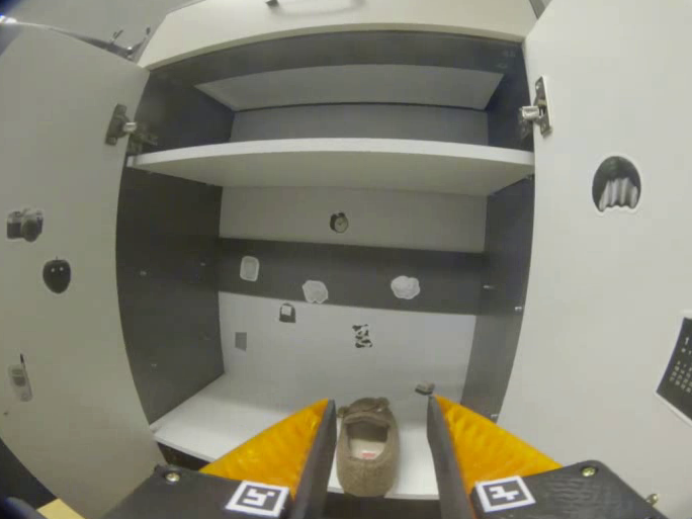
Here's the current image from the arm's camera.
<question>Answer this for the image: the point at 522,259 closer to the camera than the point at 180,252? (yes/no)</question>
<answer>yes</answer>
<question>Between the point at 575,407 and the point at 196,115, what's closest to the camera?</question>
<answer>Going with the point at 575,407.</answer>
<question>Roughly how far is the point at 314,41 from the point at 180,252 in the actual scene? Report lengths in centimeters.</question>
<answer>They're about 40.1 cm apart.</answer>
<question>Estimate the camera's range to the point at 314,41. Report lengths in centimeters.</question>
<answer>I'd estimate 29.5 cm.</answer>
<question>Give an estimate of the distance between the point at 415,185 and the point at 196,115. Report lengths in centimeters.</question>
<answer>I'd say 39.0 cm.</answer>
